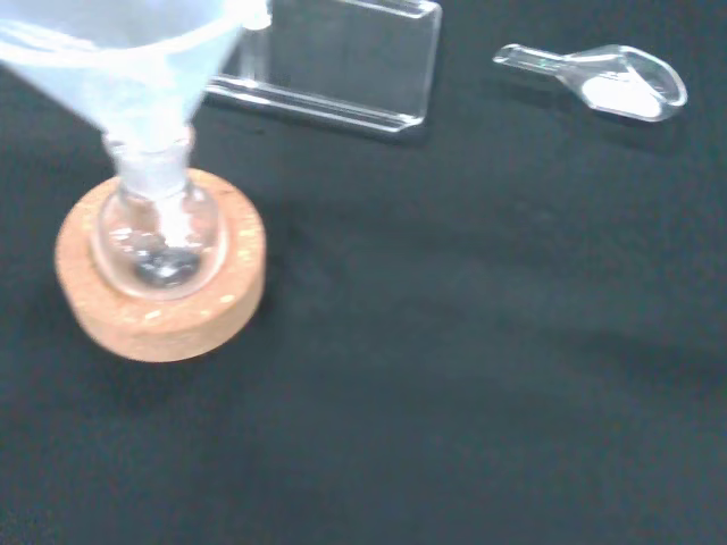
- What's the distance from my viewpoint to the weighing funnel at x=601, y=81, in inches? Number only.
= 15.7
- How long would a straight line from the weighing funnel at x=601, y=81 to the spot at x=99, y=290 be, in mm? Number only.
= 294
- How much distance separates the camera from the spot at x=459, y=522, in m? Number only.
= 0.269
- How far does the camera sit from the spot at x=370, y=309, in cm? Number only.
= 31.3
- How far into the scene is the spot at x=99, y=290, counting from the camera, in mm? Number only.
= 266
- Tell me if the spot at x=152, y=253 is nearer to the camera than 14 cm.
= no
